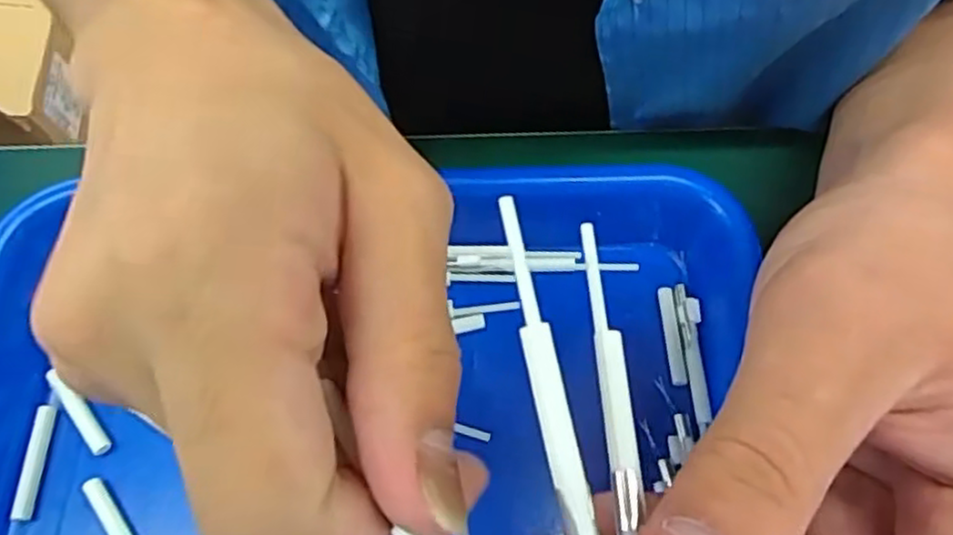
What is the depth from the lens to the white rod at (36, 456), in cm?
21.7
